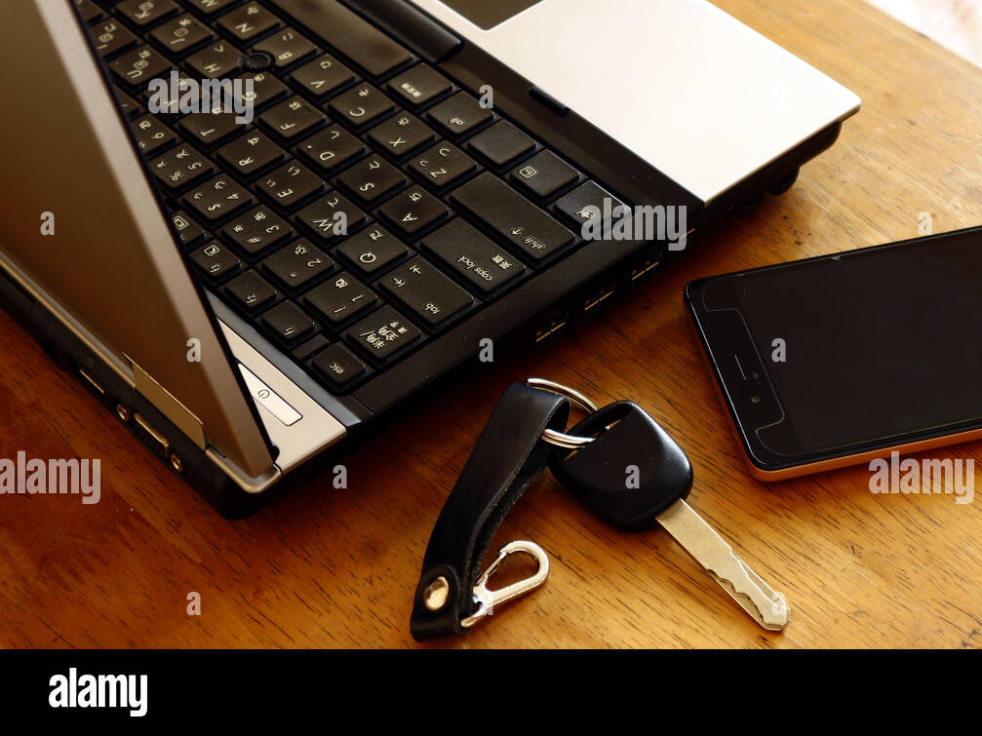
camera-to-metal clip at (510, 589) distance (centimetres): 45.9
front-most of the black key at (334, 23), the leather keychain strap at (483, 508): leather keychain strap
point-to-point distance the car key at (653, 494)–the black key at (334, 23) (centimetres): 18.3
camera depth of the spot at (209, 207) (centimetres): 50.4
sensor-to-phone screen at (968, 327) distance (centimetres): 50.3
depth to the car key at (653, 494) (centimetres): 47.2
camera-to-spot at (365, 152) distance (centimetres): 52.0
